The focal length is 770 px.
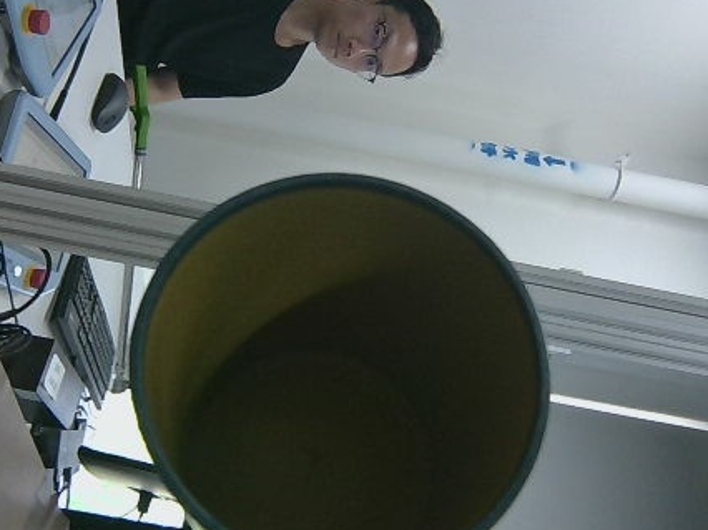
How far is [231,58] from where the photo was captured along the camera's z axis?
5.622ft

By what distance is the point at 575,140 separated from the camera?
2948 mm

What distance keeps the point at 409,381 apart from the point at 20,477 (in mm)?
922

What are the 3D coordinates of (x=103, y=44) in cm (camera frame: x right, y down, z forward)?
(-40.7, -36.0, 124.4)

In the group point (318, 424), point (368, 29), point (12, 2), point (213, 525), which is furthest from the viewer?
point (368, 29)

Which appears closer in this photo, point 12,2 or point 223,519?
point 223,519

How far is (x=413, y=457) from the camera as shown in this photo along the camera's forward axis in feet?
0.593

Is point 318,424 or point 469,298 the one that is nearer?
point 469,298

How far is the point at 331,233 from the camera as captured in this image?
0.156 meters

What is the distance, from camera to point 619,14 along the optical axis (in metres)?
2.532

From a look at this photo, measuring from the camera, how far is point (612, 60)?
8.756 ft

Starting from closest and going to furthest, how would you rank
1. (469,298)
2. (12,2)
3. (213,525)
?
(213,525) < (469,298) < (12,2)

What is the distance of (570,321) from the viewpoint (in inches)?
22.53

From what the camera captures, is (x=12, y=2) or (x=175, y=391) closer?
(x=175, y=391)

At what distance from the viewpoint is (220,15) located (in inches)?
64.06

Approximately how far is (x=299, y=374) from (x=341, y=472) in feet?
0.092

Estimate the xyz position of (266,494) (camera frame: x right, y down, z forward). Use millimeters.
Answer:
(-20, 52, 175)

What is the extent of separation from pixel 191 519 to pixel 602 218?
2776 mm

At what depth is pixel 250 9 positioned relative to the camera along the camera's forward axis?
1.621 m

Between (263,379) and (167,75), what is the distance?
1.702m

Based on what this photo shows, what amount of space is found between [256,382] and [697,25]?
8.950 feet

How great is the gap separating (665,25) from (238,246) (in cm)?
272.9

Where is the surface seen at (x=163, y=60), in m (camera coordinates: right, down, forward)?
(-0.427, -0.459, 1.719)
